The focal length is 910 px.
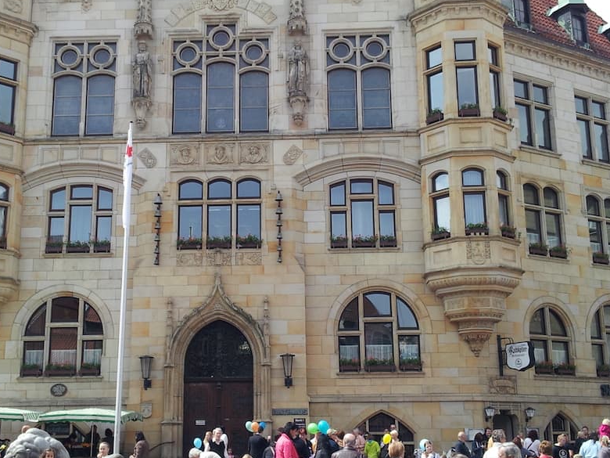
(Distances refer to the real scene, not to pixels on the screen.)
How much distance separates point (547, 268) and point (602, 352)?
11.8 feet

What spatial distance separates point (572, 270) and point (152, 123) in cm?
1494

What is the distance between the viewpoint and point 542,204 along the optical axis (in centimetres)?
3131

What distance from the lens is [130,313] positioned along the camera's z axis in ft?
93.2

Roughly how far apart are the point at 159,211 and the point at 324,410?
8.12 m

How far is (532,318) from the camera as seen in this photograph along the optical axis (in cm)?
3014

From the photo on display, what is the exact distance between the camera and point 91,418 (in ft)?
82.3

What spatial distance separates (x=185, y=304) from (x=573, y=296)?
12951 millimetres

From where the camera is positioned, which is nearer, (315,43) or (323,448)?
(323,448)

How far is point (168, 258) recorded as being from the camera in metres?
28.8

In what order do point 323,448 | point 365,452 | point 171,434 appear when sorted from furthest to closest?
point 171,434 → point 365,452 → point 323,448

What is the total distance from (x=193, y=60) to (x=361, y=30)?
18.9 feet

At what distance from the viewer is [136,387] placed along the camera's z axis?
27772 mm

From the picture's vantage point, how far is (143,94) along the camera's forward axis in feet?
97.6

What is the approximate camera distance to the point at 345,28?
3082cm

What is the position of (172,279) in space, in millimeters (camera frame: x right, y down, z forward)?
(-4163, 1598, 28553)

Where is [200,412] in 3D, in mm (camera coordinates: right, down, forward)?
(-3205, 5642, 27971)

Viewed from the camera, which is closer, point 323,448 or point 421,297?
point 323,448

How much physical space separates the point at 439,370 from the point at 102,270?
11040 mm

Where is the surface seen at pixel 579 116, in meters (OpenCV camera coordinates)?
(9.85, -4.06, 33.43)

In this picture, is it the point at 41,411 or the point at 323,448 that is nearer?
the point at 323,448

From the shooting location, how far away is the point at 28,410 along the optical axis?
89.0 ft

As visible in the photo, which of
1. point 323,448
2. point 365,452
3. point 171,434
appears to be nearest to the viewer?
point 323,448
